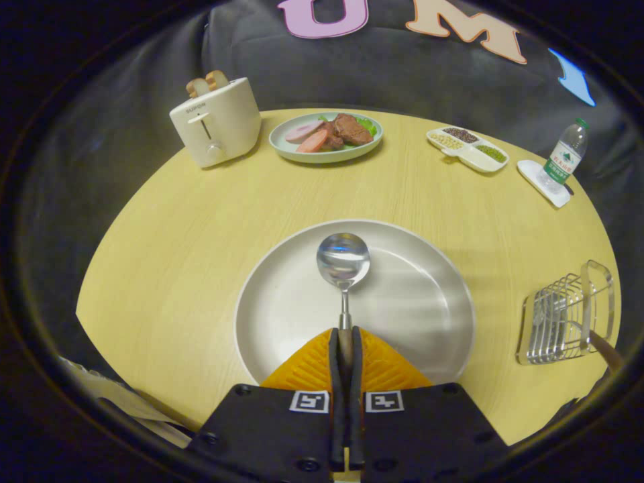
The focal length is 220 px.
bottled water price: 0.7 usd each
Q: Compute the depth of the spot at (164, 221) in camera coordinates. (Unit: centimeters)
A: 31.4 centimeters.
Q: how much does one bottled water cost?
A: 0.7 usd
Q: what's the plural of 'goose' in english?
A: geese
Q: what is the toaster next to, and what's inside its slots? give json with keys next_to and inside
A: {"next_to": "plate of food", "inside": "bread slices"}
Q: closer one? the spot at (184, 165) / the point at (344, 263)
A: The point at (344, 263).
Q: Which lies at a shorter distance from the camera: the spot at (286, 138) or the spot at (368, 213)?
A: The spot at (368, 213).
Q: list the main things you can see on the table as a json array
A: ["toaster", "plate of food", "divided dish", "bottle", "wire rack", "large plate", "metal utensil with a round bowl"]
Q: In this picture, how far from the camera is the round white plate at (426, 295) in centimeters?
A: 18.7 centimeters.
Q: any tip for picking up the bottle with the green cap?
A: grip it gently around the middle, keep it upright
